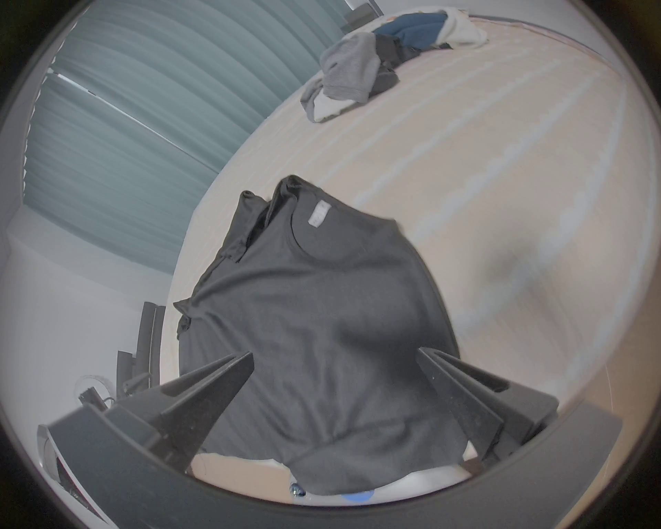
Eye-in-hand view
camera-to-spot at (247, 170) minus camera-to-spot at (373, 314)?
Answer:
0.382m behind.
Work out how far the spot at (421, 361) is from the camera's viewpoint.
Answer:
It's roughly 0.083m from the lens.
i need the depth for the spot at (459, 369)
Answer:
Roughly 0.060m.
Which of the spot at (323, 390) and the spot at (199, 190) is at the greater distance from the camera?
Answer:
The spot at (199, 190).
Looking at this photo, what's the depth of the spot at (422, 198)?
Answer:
I'd estimate 0.141m.
